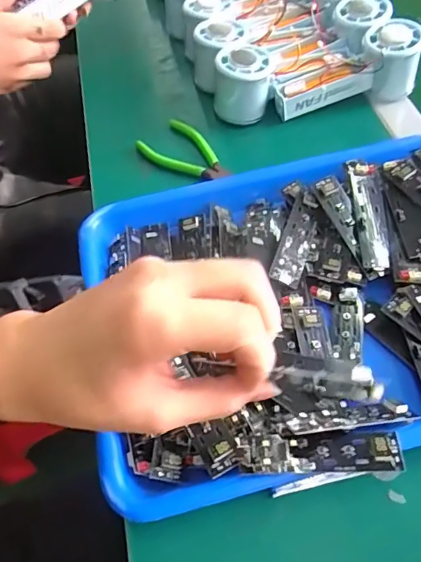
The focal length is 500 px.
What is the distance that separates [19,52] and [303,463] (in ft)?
1.508

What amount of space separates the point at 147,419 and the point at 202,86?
421 mm

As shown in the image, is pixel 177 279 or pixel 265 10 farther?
pixel 265 10

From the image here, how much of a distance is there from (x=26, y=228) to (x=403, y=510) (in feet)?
1.476

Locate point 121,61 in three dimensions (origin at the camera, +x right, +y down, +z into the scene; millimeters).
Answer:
(-111, -274, 614)

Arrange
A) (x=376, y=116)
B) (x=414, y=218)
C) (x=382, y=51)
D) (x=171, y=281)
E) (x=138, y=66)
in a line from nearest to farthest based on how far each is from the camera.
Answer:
(x=171, y=281) → (x=414, y=218) → (x=382, y=51) → (x=376, y=116) → (x=138, y=66)

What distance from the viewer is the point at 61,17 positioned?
0.551m

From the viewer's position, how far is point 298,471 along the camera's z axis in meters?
0.284

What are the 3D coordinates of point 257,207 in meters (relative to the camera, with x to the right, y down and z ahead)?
(0.041, -0.065, 0.433)

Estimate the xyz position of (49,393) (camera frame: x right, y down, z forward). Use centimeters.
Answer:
(-7.4, 5.1, 22.7)

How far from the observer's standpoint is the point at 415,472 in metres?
0.315

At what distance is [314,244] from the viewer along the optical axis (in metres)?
0.392

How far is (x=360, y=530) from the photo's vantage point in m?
0.297

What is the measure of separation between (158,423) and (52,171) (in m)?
0.483

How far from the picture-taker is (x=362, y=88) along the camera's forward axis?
49.5cm

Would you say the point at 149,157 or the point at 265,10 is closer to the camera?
the point at 149,157

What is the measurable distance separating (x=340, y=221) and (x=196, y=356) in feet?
0.667

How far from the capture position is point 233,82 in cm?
48.6

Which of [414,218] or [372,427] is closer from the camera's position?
[372,427]

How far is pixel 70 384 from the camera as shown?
22.4 cm

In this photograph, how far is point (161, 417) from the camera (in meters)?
0.226

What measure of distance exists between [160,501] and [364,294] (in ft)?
0.677

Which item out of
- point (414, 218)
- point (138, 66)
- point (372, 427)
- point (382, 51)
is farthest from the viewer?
point (138, 66)
